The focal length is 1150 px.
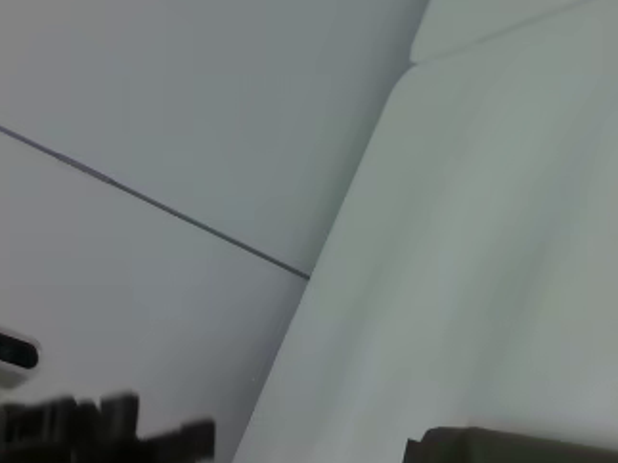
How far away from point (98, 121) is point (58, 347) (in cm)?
18.3

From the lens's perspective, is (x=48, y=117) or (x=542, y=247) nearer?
(x=542, y=247)

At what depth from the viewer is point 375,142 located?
0.978m

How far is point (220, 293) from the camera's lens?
977mm

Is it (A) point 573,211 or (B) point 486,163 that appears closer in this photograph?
(A) point 573,211

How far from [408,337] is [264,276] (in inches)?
9.94

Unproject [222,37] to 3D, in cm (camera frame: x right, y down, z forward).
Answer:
(-7.3, -16.5, 98.0)

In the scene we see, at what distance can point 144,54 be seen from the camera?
37.60 inches

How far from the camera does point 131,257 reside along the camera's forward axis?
94.9 centimetres

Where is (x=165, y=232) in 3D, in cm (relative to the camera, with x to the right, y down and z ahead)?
(-11.8, 0.1, 95.9)

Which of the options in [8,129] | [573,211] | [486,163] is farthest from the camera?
[8,129]

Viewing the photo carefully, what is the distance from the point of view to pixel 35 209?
0.921m

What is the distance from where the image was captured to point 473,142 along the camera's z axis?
80.1 cm

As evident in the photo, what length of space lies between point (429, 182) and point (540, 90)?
126 mm

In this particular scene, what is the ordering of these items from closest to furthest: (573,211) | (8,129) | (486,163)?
1. (573,211)
2. (486,163)
3. (8,129)

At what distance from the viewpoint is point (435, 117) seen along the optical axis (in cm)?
88.7

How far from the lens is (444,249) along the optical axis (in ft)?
2.524

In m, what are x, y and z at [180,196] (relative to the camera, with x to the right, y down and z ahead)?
(-0.107, -0.030, 0.965)

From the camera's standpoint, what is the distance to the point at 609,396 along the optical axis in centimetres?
53.9

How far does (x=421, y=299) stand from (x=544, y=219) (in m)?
0.129

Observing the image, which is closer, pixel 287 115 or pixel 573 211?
pixel 573 211

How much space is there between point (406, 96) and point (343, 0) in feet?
0.395

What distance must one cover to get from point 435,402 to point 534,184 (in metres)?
0.143
